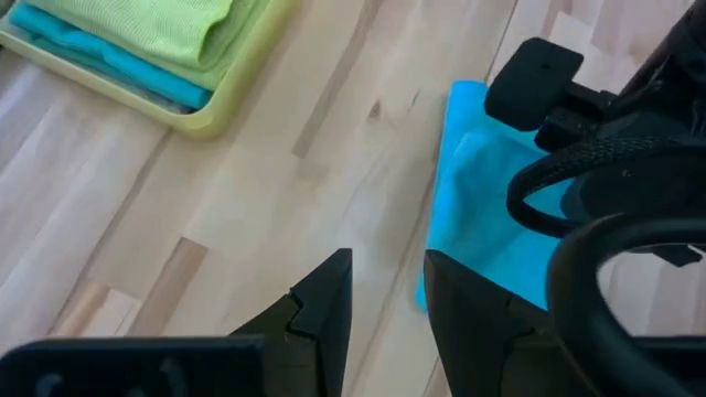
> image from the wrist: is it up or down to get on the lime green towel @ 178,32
up
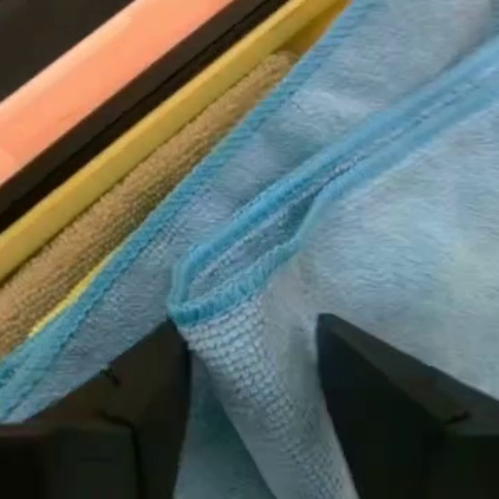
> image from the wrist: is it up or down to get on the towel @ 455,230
up
